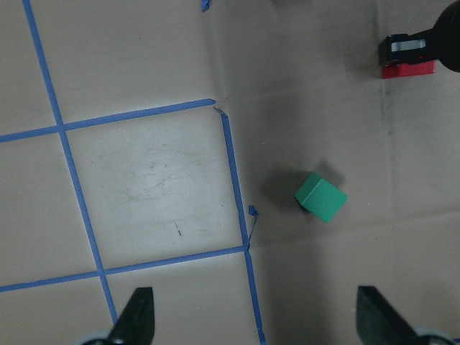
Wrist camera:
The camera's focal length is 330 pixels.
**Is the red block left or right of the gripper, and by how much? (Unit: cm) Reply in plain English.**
Roughly 21.3 centimetres right for the red block.

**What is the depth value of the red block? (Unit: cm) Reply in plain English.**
Roughly 43.8 centimetres.

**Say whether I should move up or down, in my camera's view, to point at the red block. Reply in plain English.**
Nudge it up.

